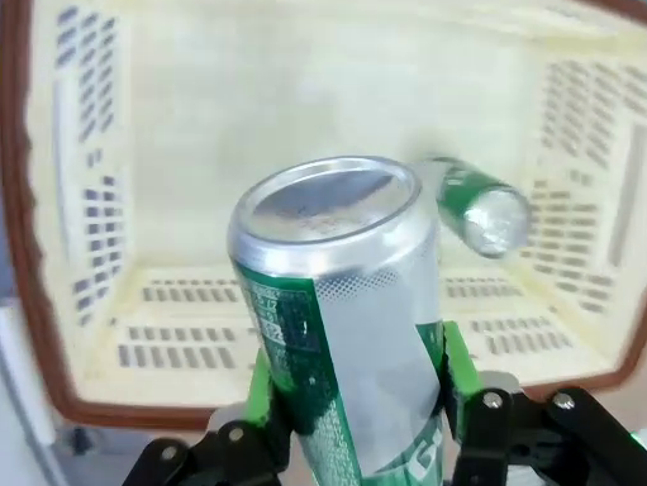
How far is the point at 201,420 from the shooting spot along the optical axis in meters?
0.228

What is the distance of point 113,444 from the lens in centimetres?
159.3

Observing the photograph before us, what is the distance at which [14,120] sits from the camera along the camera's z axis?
166 millimetres

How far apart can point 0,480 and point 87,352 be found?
66.34 inches

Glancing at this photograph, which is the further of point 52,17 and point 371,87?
point 371,87

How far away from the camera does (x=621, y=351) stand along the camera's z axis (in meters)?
0.273

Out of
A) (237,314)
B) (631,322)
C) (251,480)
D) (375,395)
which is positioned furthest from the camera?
(237,314)

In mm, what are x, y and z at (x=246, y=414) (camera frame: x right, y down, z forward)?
(-21, 46, 115)

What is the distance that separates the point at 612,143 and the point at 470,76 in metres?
0.145

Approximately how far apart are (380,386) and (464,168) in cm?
25.9

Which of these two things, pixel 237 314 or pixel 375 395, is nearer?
pixel 375 395

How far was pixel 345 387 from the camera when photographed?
0.110m

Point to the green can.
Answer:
(339, 303)

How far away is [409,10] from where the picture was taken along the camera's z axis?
354mm

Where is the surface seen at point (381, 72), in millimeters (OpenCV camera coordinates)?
(49, -146, 373)

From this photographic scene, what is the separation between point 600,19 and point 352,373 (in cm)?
24.6

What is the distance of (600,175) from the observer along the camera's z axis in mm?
307

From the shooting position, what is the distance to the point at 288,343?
0.109 meters
